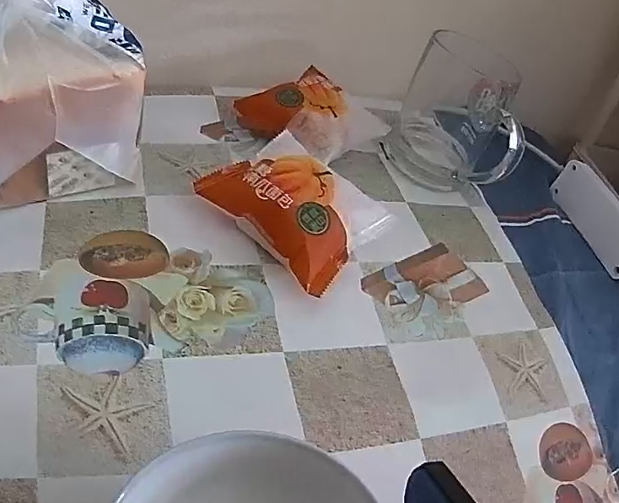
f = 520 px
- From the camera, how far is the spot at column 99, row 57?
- ~26.0 cm
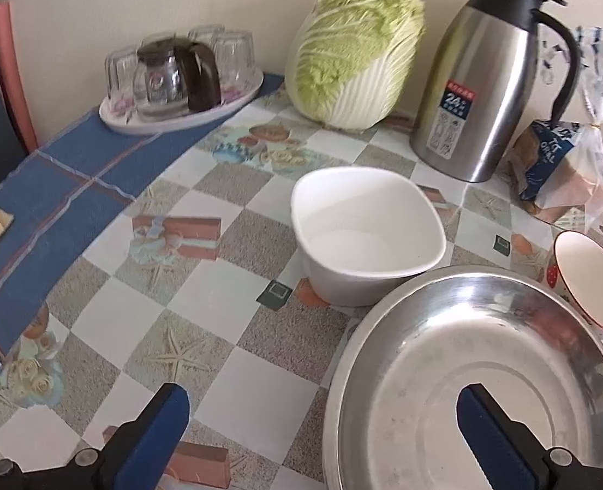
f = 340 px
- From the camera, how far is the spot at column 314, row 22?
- ~32.3 cm
